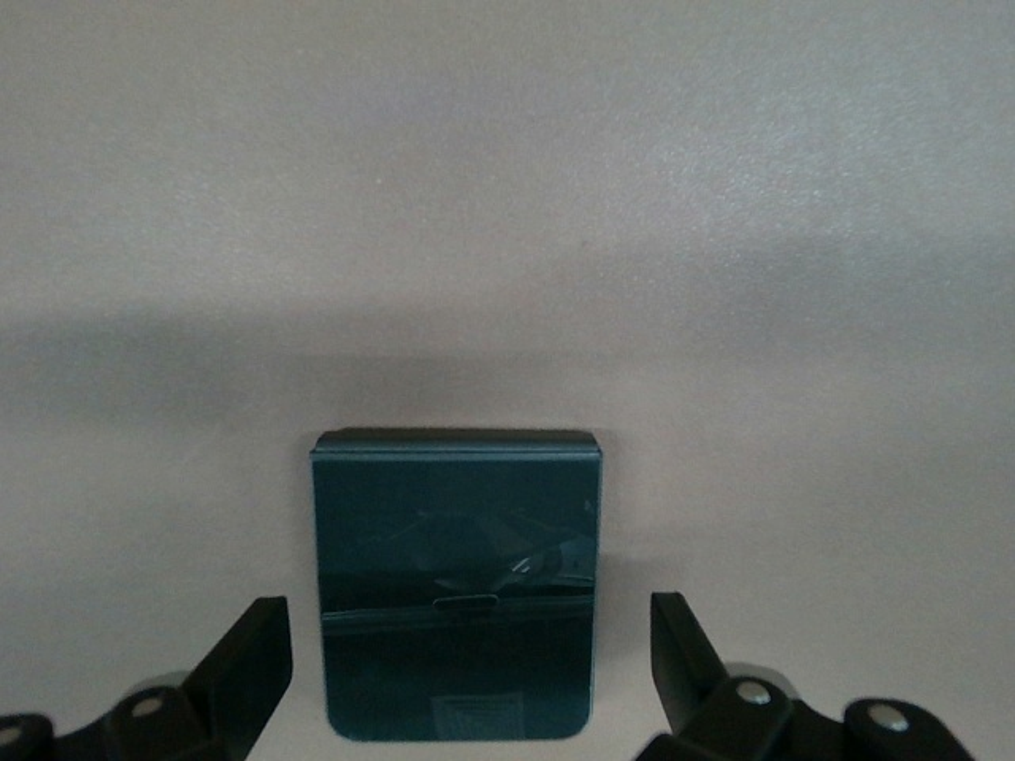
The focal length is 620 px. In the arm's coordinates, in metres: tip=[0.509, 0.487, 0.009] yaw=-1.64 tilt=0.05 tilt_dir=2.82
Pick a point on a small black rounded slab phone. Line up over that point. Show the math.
Small black rounded slab phone: at (457, 579)
Where the gripper would land: (471, 606)
Error right in the picture ≈ -0.003 m
Error up in the picture ≈ 0.011 m
Picture right, in the arm's axes = (cos(yaw), sin(yaw)) = (cos(-1.64), sin(-1.64)) = (-0.069, -0.998)
Picture up, in the arm's axes = (-sin(yaw), cos(yaw)) = (0.998, -0.069)
Move = error right × picture right + error up × picture up = -0.003 × (-0.069, -0.998) + 0.011 × (0.998, -0.069) = (0.011, 0.002) m
Goal = tip + move = (0.509, 0.487) + (0.011, 0.002) = (0.520, 0.489) m
Distance to move = √(0.011² + 0.002²) = 0.011 m
Lined up before moving (within 0.02 m)? 0.011 < 0.02, so yes
